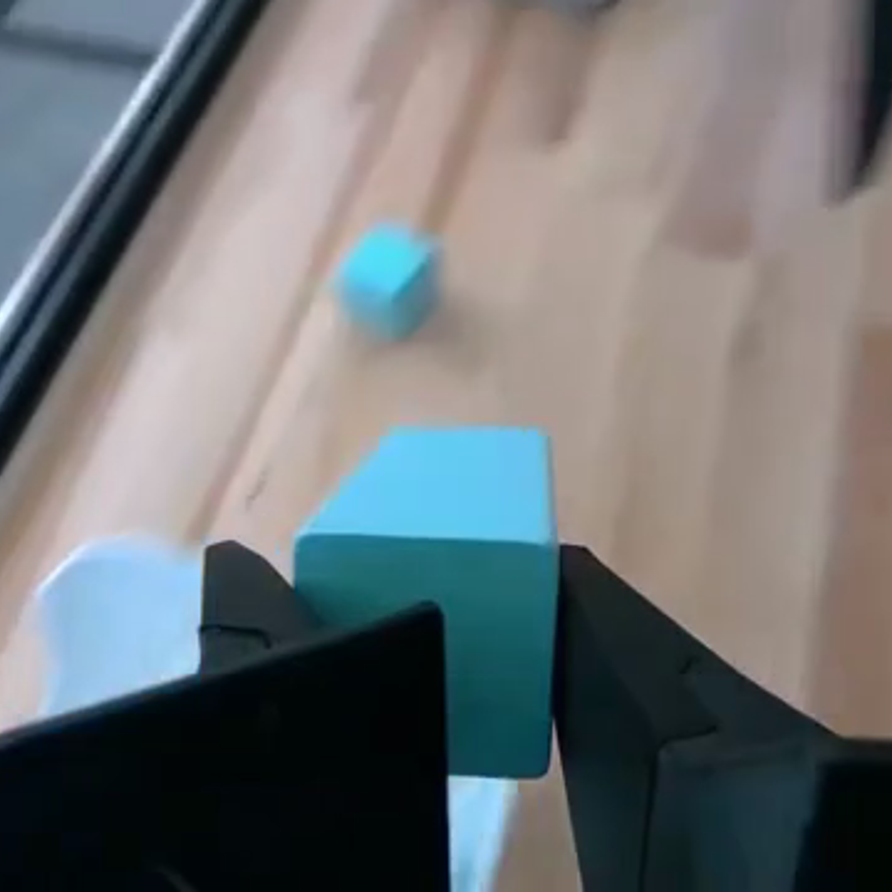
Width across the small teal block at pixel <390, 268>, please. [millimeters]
~40 millimeters

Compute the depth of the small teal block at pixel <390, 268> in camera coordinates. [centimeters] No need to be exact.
~32 centimeters

